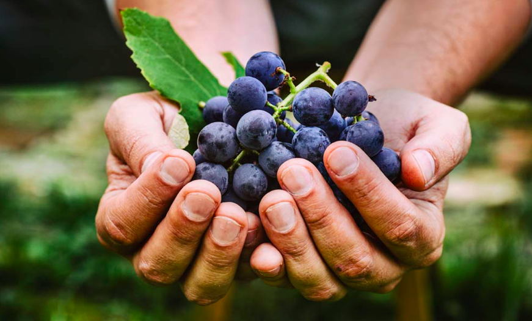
**the depth at the purple grape at (x=313, y=107)? In mm, please. Digits only.**
317

**Give the depth of the grape leaf at (x=170, y=66) relative to the camera. In mm, please. Digits only.**
377

**How much farther into the scene does the spot at pixel (x=443, y=21) lie than the spot at pixel (x=149, y=55)? In mm, please. Digits only.**
75

